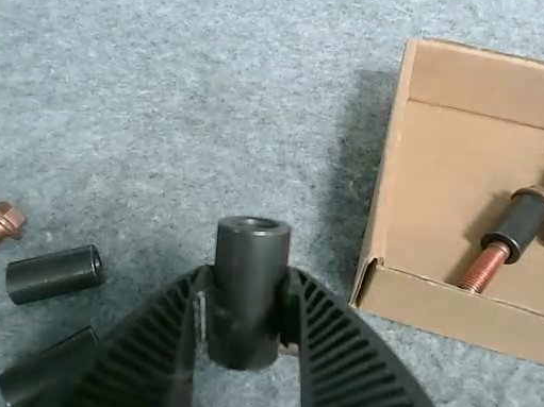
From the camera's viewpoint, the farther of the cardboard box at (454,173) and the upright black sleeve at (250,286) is the cardboard box.
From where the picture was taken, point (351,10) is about 35.1 centimetres away.
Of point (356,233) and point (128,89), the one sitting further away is point (128,89).
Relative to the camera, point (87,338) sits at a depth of 17.4 centimetres.
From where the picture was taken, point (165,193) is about 23.3 centimetres away.
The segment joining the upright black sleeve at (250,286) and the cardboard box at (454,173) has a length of 17.1 centimetres.
